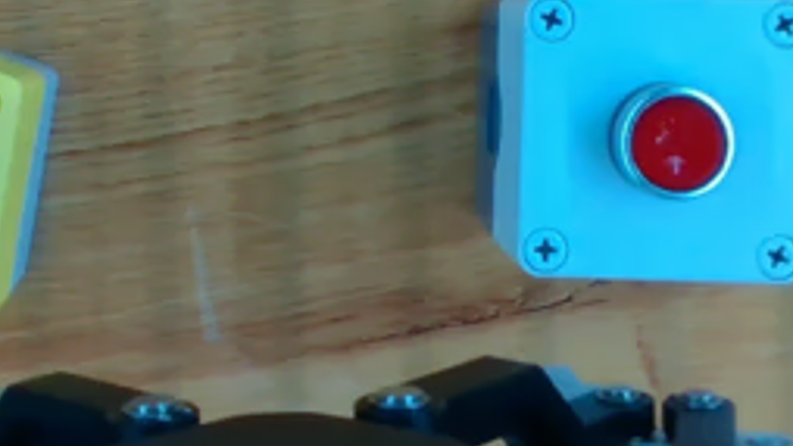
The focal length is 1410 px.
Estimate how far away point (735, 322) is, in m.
0.45
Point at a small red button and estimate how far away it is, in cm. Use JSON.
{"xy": [682, 138], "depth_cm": 35.4}
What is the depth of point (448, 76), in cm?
45.1
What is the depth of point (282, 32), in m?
0.45
